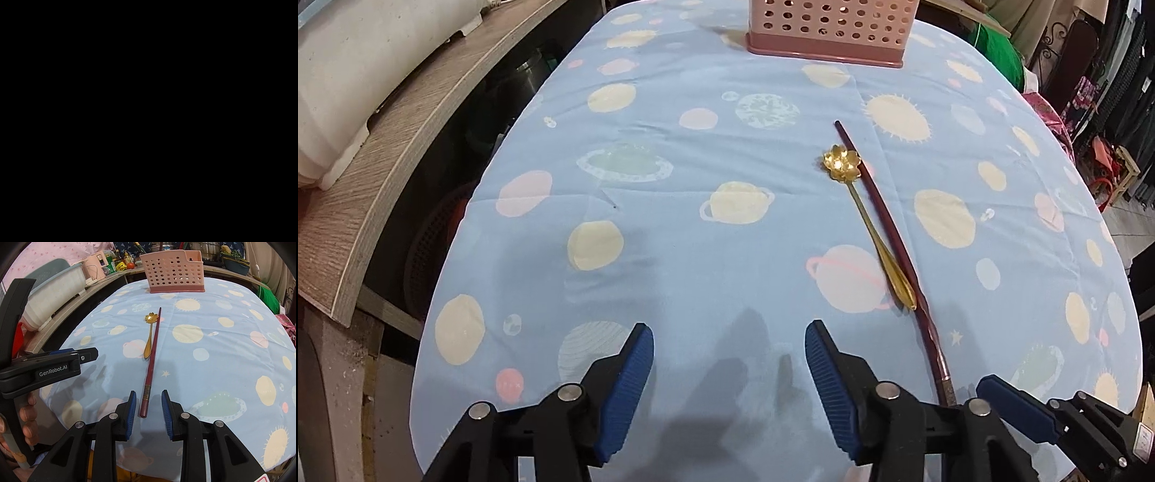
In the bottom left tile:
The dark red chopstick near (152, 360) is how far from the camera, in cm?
16.5 cm
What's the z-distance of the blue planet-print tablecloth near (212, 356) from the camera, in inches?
5.8 in
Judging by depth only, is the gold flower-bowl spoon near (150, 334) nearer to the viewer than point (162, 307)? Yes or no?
yes
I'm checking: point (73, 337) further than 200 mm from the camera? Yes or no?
yes
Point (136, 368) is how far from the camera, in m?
0.167 m
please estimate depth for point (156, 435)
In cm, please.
10.9 cm
